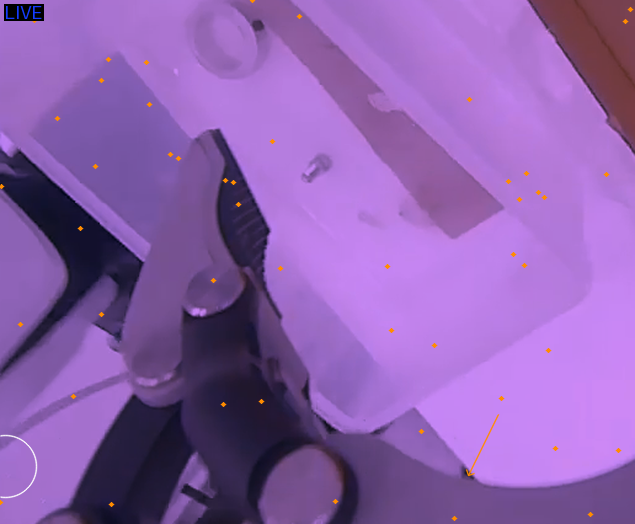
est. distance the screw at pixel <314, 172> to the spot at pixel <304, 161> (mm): 11
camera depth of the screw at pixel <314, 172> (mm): 413
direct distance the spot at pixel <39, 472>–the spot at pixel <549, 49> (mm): 2492
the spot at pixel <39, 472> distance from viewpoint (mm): 2448
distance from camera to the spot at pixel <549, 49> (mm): 298
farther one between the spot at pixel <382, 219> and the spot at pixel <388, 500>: spot at pixel <382, 219>
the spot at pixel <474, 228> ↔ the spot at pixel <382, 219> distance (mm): 65
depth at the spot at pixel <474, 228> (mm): 389
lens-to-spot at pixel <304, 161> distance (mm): 418
